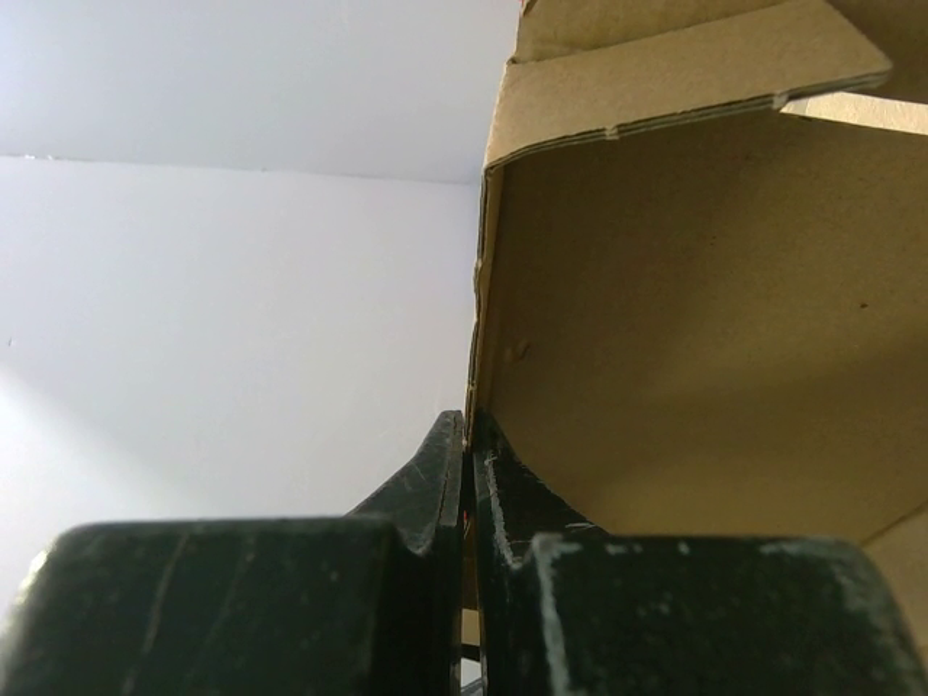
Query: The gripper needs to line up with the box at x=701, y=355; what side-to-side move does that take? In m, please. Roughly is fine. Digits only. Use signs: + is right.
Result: 0.07
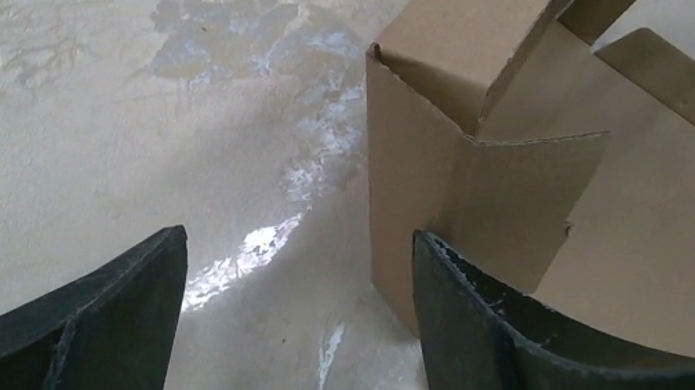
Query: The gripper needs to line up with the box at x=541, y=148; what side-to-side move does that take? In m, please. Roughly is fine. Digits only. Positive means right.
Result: 0.06
